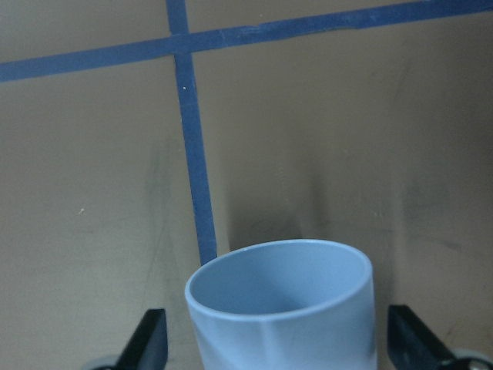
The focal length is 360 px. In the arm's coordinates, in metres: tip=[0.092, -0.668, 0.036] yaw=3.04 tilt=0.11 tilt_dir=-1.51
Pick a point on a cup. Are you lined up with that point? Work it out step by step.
Cup: pixel (283, 304)
Where the gripper would land: (274, 315)
Offset right in the picture ≈ 0.004 m
Offset up in the picture ≈ -0.003 m
Picture right, in the arm's axes = (cos(yaw), sin(yaw)) = (cos(3.04), sin(3.04)) = (-0.995, 0.101)
Picture up, in the arm's axes = (-sin(yaw), cos(yaw)) = (-0.101, -0.995)
Move = offset right × picture right + offset up × picture up = 0.004 × (-0.995, 0.101) + (-0.003) × (-0.101, -0.995) = (-0.004, 0.003) m
Target = tip + move = (0.092, -0.668) + (-0.004, 0.003) = (0.088, -0.665) m
Length of the move = √((-0.004)² + 0.003²) = 0.005 m
Lined up (within 0.02 m)? 0.005 < 0.02, so yes
